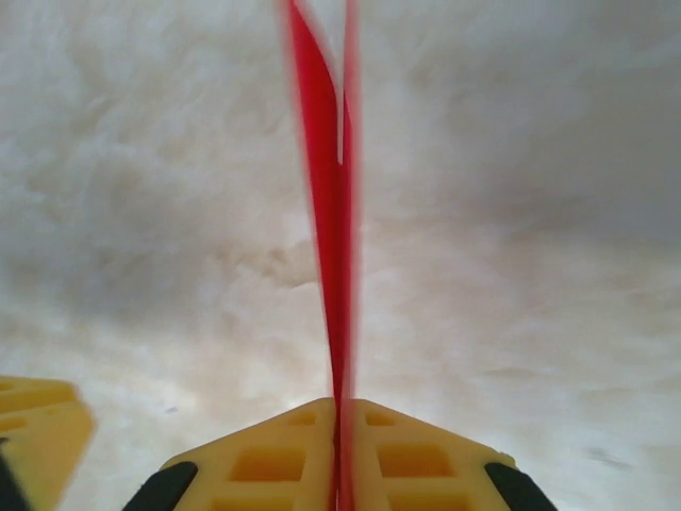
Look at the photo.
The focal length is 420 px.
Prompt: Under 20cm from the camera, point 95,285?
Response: No.

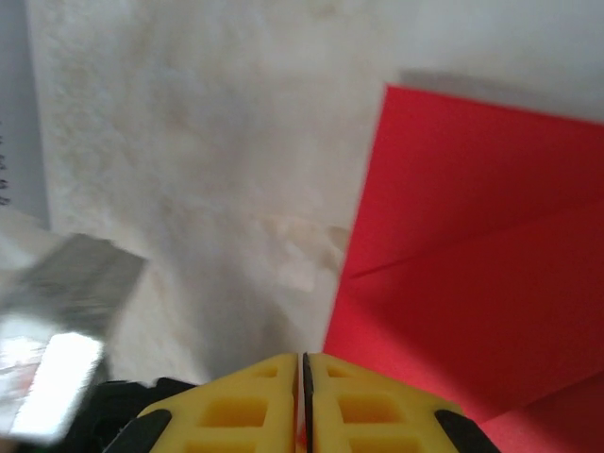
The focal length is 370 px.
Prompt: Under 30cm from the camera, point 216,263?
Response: Yes.

